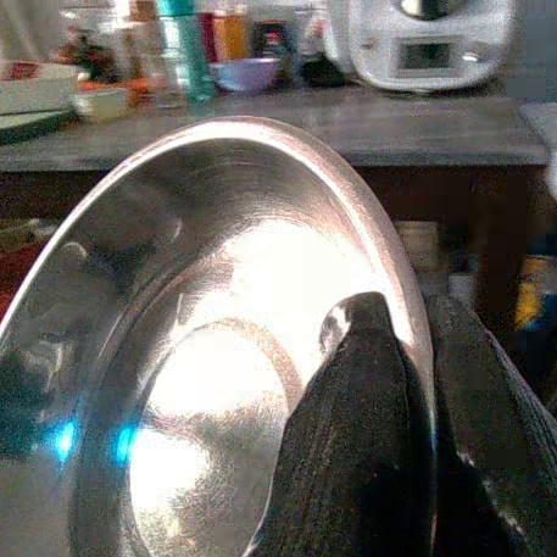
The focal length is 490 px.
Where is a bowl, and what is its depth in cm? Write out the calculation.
Position in the image: (249, 76)
Edges: (215, 77), (277, 73)
Apparent size = sqrt((277 - 215)**2 + (77 - 73)**2) = 62 px
Real size ~ 12.8 cm
Distance = focal length * real size / apparent size = 490 * 12.8 / 62 = 101.2 cm
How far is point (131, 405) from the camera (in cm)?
17.1
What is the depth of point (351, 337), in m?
0.078
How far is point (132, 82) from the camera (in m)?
1.139
